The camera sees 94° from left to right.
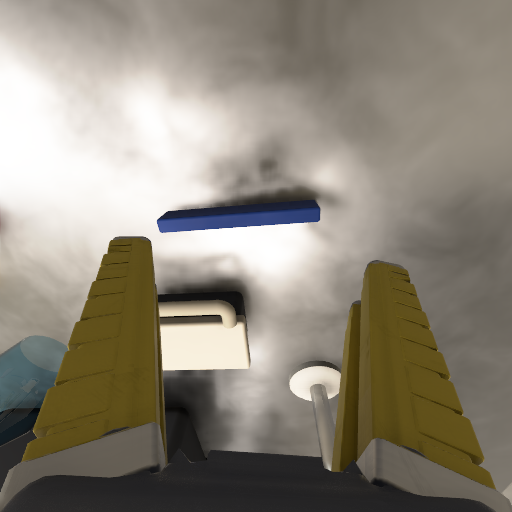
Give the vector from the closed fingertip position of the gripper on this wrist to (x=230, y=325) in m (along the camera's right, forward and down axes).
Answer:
(-0.022, 0.048, 0.043)

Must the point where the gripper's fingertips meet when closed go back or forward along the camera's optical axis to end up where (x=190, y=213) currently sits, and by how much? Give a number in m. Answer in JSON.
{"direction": "forward", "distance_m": 0.048}

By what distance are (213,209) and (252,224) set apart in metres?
0.038

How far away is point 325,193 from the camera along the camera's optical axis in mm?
197

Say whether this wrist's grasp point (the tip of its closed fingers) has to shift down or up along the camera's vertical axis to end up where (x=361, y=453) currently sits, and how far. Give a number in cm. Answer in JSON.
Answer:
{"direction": "down", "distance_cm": 3.6}

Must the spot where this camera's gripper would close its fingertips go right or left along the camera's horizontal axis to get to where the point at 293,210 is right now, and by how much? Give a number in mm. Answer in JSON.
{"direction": "right", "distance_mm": 27}

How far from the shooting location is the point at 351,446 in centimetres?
8.0

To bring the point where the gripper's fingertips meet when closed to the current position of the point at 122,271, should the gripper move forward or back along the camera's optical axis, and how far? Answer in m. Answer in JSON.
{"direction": "back", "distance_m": 0.047}

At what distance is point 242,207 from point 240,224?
18mm

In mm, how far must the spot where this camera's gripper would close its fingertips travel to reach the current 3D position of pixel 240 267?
90

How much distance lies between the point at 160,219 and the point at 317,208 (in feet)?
0.405

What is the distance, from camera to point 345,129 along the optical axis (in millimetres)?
175

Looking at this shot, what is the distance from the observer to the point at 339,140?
0.178 metres

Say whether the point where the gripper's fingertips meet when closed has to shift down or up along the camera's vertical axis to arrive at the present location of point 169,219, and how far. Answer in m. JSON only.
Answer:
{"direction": "up", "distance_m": 0.043}

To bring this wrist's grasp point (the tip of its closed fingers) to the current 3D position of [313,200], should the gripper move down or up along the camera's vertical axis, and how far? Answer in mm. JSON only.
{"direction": "up", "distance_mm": 60}

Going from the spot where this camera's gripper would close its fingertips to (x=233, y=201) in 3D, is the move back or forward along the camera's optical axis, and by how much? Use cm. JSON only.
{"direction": "forward", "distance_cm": 5.7}

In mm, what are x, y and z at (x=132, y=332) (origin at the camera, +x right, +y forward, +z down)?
(-38, 73, 24)

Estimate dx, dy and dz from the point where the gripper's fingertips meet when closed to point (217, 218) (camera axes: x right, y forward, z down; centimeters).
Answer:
(-3.1, 3.9, -4.3)

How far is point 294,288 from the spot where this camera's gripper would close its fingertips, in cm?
10.7

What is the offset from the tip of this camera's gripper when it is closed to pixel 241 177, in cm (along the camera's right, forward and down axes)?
(-1.3, 4.8, -7.8)
